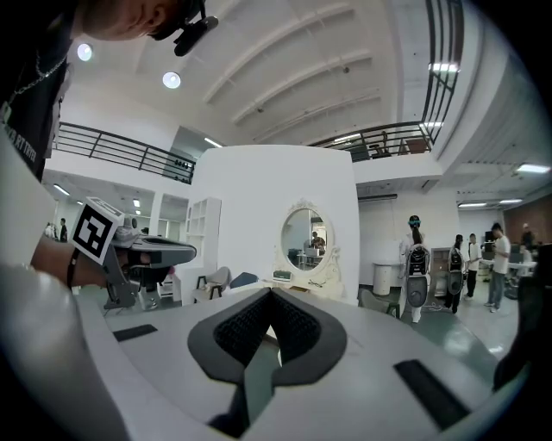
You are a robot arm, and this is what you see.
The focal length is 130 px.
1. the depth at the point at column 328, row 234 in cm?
103 centimetres
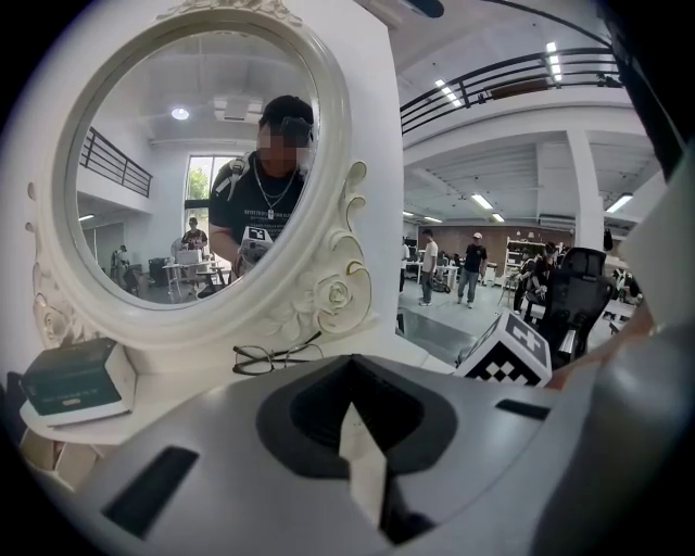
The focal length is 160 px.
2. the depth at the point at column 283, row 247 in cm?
21 centimetres
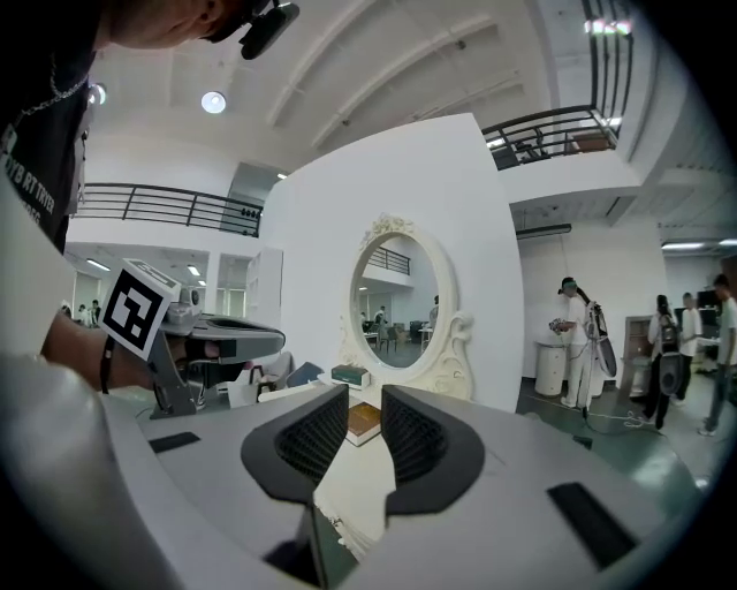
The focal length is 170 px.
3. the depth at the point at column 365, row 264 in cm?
86 centimetres
